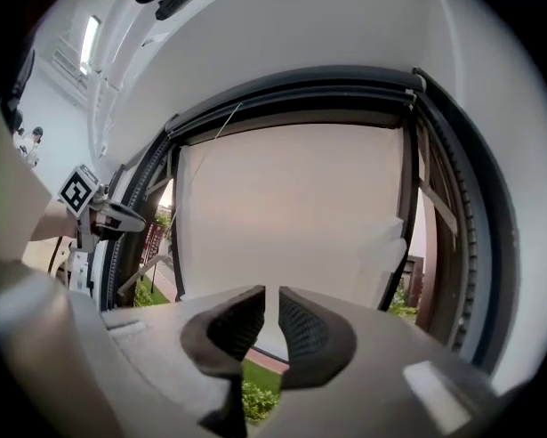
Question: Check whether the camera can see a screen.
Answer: yep

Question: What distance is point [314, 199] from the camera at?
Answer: 12.8 inches

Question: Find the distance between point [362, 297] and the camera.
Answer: 11.0 inches

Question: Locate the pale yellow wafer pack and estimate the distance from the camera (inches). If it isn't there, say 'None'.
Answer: None

